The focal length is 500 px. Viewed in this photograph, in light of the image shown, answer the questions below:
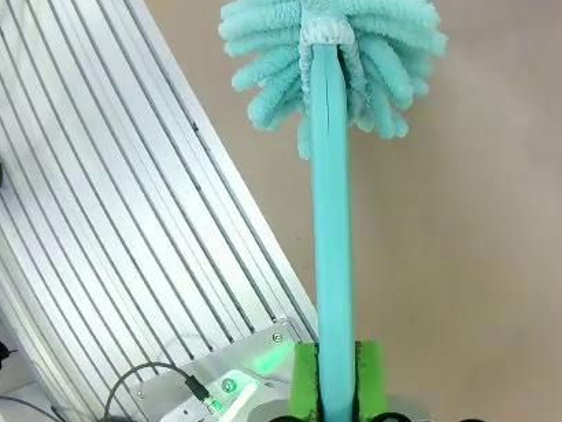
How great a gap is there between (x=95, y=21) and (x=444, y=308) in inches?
18.90

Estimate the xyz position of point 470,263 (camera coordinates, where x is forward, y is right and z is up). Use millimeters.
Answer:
(310, 124, -34)

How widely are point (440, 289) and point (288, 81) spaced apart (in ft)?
0.752

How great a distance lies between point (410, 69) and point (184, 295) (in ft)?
1.535

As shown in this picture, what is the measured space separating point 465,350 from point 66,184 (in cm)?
48.7

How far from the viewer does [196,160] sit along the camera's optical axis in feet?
1.699

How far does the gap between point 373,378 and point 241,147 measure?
243 mm

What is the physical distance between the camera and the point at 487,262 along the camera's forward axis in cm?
30.6

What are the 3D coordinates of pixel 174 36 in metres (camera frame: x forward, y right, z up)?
(0.349, -0.078, 0.129)

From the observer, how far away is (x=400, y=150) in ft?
1.023

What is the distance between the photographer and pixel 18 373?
667 mm

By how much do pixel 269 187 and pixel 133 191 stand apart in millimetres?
261

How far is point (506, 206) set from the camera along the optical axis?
0.965 feet

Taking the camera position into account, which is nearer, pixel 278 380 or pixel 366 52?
pixel 366 52

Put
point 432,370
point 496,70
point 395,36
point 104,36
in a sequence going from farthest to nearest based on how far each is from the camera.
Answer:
point 104,36 > point 432,370 > point 496,70 > point 395,36

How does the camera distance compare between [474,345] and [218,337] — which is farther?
[218,337]

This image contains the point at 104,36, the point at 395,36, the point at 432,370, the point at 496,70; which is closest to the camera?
the point at 395,36

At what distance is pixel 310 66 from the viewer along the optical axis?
4.84 inches

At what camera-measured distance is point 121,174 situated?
55.1 centimetres

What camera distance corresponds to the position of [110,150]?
54.8cm

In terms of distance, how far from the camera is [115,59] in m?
0.526

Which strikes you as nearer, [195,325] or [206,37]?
[206,37]

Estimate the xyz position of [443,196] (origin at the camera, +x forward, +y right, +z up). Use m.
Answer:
(0.308, 0.103, 0.010)
